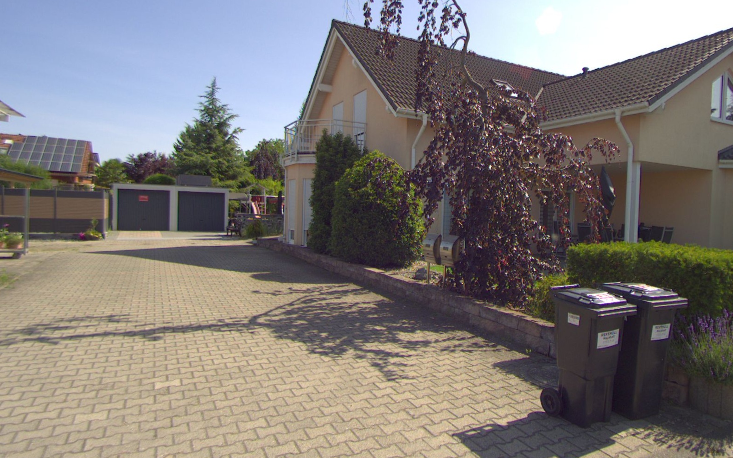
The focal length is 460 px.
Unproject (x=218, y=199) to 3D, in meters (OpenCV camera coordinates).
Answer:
(-8.85, -1.72, 27.75)

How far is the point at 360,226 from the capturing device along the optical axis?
979 cm

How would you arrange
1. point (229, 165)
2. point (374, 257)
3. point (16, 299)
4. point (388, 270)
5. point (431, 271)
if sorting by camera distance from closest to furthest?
point (16, 299), point (388, 270), point (431, 271), point (374, 257), point (229, 165)

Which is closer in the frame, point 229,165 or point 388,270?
point 388,270

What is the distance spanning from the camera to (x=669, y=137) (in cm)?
1138

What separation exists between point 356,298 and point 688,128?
10413 mm

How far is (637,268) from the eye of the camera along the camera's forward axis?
429 cm

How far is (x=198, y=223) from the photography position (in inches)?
1078

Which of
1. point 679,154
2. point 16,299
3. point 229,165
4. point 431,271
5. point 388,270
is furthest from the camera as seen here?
point 229,165

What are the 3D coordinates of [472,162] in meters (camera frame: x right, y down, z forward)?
(1.36, -0.82, 5.82)

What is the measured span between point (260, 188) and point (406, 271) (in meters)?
34.1

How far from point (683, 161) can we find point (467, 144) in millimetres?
8928

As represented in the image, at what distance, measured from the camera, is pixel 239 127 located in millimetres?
36052

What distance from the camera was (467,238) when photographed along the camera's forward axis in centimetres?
622

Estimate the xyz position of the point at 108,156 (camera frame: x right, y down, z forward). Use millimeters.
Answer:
(-28123, -7551, 51034)

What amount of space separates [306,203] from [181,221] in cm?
1489

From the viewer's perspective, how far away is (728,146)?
1220 cm

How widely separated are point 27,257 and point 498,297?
33.4 feet

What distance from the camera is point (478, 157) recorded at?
6.10 m

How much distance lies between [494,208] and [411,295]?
1949 millimetres

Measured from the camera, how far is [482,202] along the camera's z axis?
652 cm

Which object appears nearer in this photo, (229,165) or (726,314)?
(726,314)

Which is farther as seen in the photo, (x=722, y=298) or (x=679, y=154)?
(x=679, y=154)
